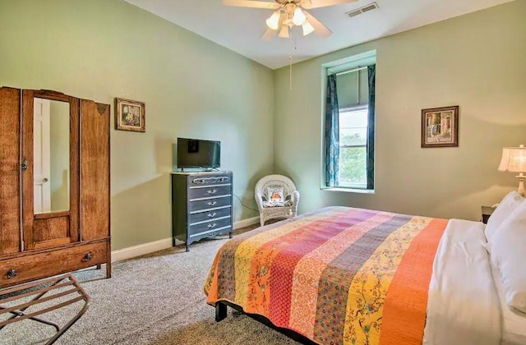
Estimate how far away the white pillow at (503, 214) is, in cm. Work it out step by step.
Endpoints: (519, 194), (484, 234)
Actual size: about 38.0 cm
Apparent size = sqrt((519 - 484)^2 + (234 - 194)^2) = 53 px
Focal length: about 260 px
Depth = focal length * actual size / apparent size = 260 * 38.0 / 53 = 186.4 cm
